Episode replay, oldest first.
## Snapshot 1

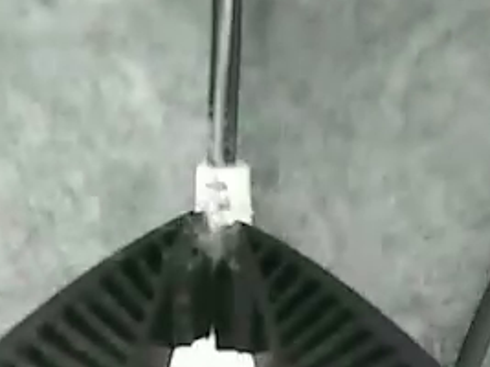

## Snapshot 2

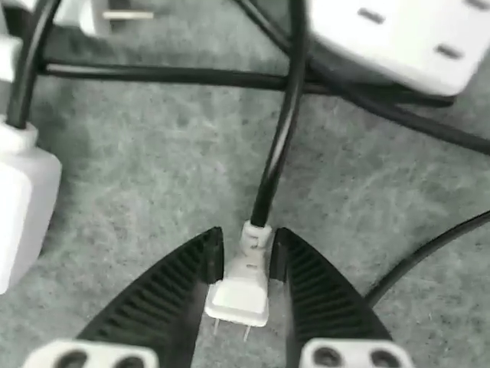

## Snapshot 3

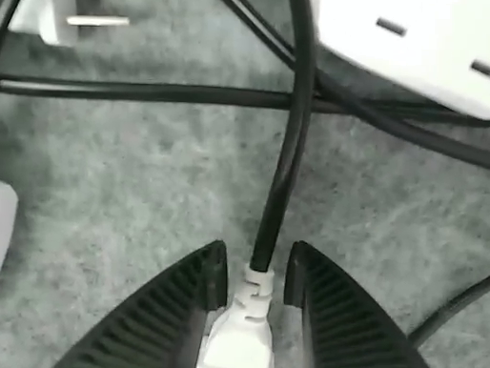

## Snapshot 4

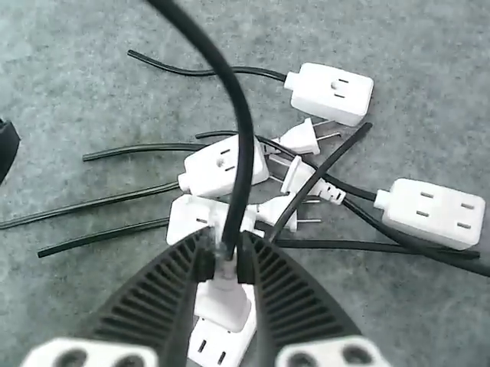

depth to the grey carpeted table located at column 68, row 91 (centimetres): 27.8
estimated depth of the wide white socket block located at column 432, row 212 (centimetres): 19.7
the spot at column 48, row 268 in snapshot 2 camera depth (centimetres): 14.1
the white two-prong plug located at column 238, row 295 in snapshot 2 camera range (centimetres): 12.7
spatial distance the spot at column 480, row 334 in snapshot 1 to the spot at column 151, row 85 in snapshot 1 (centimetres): 8.0
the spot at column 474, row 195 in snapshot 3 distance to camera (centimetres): 12.6
